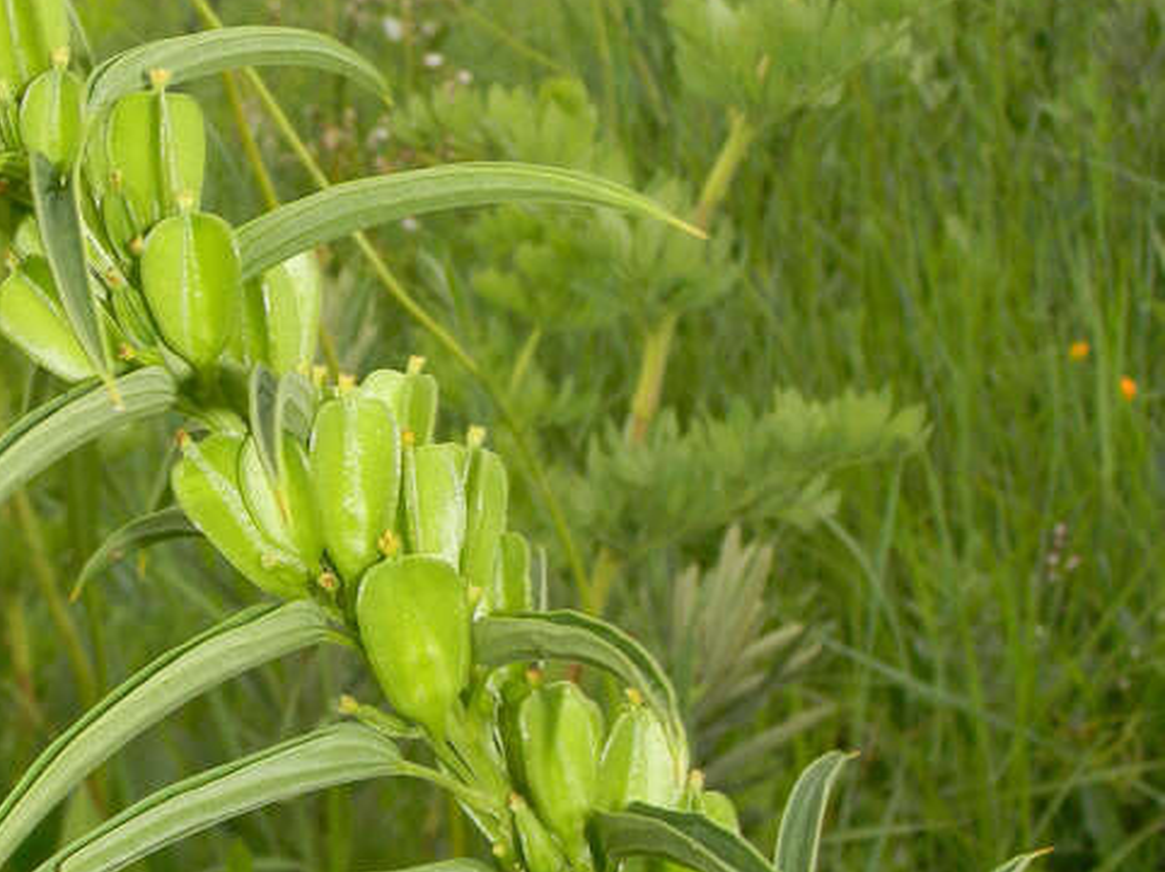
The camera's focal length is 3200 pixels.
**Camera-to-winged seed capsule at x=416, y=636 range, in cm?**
30.8 cm or so.

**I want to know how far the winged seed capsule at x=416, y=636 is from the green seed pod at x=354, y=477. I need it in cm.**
~1.7 cm

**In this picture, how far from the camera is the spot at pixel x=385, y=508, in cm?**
The spot at pixel x=385, y=508 sits about 31.4 cm away.

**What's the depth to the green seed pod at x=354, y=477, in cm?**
It's about 31.1 cm away.

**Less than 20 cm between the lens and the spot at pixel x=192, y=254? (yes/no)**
no

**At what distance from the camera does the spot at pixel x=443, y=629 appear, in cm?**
The depth is 30.9 cm.

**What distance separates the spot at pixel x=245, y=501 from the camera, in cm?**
Depth: 31.8 cm.

